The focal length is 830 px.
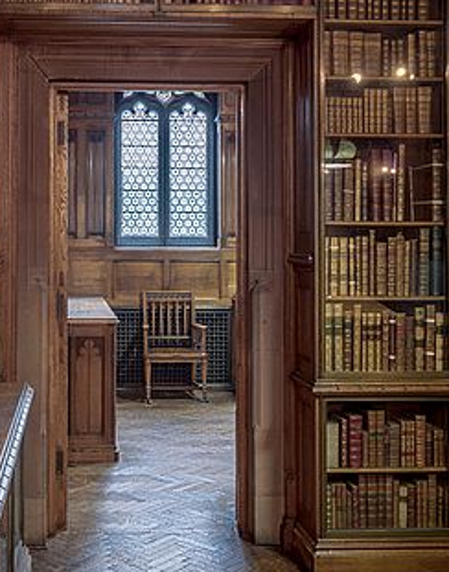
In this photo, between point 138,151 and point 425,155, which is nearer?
point 425,155

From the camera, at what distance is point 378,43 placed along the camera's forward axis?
393cm

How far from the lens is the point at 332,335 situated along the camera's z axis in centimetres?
392

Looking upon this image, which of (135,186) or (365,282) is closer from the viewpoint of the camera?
(365,282)

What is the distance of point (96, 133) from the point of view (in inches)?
348

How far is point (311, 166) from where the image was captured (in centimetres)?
389

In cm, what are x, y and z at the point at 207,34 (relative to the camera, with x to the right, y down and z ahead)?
(-8, -120, 389)

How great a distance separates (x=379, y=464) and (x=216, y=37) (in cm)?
217

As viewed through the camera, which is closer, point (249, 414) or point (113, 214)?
point (249, 414)

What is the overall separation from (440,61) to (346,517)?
219 centimetres

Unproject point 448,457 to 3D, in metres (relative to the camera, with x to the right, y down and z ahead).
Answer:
(1.04, 0.79, 4.02)

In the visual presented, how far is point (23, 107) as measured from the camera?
397cm

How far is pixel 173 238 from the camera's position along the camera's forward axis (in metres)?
9.05

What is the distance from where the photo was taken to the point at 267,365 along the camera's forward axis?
169 inches

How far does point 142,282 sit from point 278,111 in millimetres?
4880

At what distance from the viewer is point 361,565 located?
3.91 m

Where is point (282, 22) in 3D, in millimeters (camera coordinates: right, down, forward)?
(272, -1232, 3831)

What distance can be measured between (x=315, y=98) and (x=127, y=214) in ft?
17.6

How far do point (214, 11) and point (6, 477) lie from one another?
2455mm

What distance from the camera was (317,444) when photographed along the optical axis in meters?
3.91

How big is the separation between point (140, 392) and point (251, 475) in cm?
422
